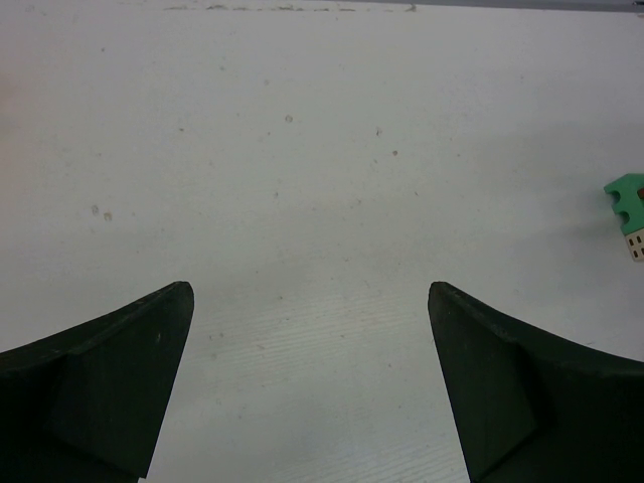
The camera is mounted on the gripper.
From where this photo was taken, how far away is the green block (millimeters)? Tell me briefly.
Looking through the camera, the green block is about 415 millimeters away.
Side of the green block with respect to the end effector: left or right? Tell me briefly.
Aligning the TCP with the green block requires a shift to the right.
